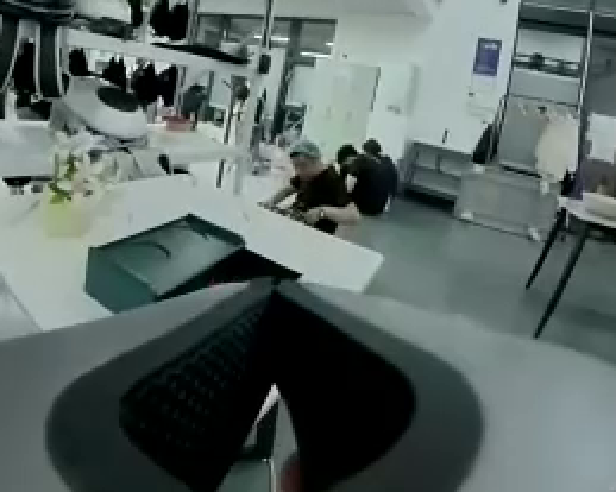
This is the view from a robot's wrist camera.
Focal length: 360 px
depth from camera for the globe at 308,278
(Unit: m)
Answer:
globe not visible
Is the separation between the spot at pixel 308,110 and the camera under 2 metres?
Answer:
no
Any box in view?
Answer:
yes
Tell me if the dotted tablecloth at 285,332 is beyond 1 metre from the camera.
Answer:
no dotted tablecloth visible
